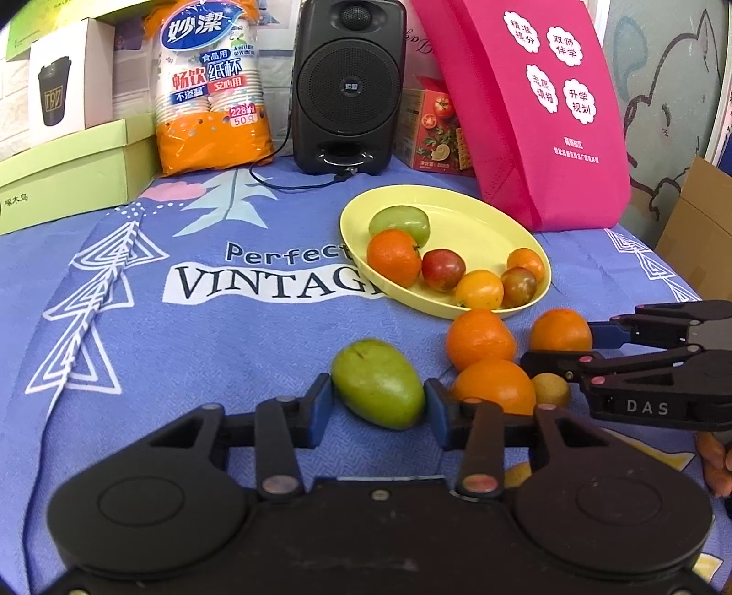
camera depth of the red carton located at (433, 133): 0.403 meters
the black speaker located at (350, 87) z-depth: 0.328 meters
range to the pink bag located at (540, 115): 0.337 meters
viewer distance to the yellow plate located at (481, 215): 0.340 meters
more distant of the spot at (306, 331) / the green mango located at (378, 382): the spot at (306, 331)
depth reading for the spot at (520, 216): 0.344 meters
